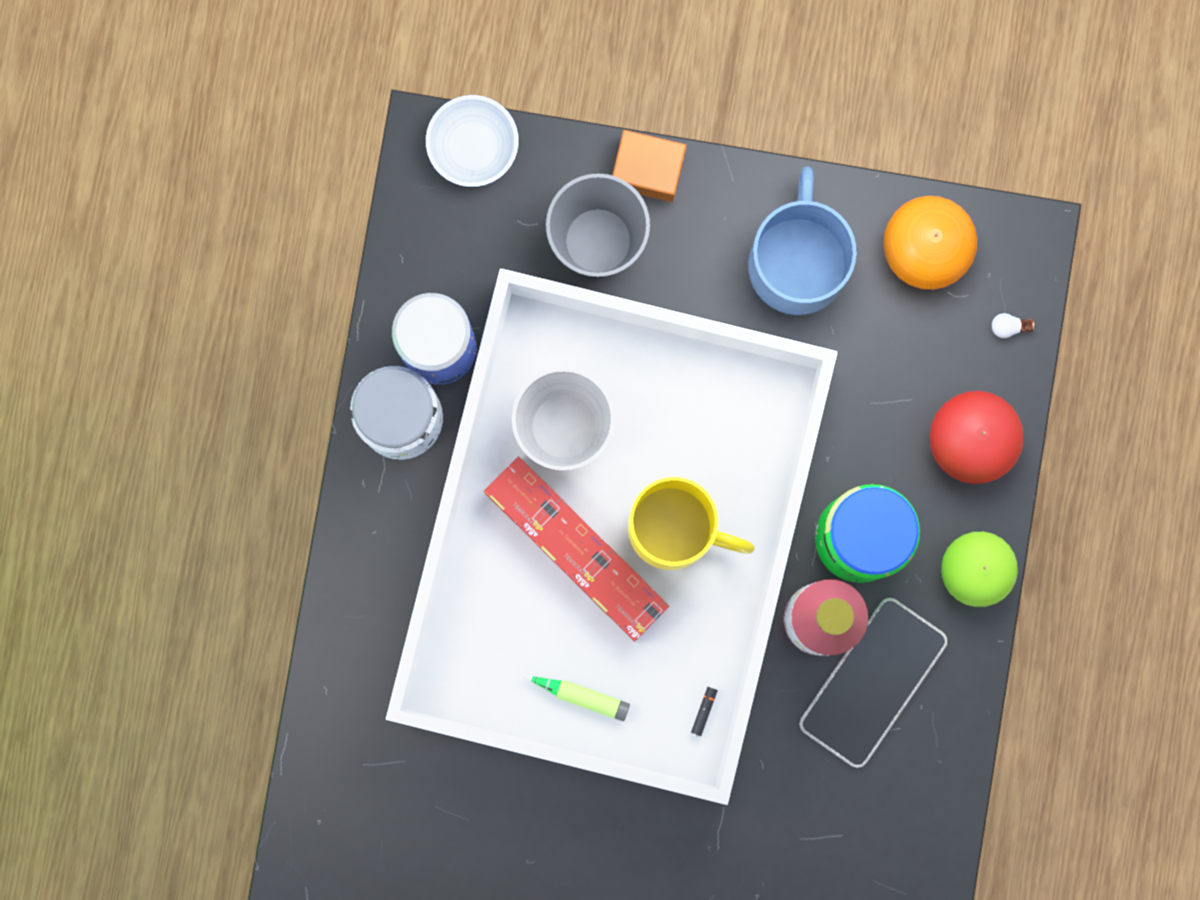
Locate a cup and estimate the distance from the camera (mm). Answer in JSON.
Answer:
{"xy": [597, 224], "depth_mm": 2325}

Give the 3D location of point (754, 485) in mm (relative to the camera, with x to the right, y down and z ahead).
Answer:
(137, 32, 2307)

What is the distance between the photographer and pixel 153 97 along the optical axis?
3.10 meters

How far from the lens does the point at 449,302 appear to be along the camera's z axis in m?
2.20

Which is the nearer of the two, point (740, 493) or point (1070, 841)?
point (740, 493)

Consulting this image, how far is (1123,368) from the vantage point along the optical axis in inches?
121.05

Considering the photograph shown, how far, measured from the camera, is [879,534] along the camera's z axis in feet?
7.13

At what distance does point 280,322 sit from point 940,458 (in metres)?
1.07

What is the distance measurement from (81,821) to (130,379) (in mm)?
521

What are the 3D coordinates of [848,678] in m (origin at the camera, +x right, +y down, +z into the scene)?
(0.219, 0.201, 2.288)

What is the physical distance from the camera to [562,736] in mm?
2289

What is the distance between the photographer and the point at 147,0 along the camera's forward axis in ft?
10.21

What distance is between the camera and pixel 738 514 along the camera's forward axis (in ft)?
7.56

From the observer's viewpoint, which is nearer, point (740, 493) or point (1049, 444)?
point (740, 493)

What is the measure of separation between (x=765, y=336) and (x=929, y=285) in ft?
0.51

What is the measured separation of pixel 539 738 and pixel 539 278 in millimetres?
404

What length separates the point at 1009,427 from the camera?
2246mm

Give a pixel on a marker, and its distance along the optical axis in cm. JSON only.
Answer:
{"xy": [583, 697], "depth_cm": 227.5}
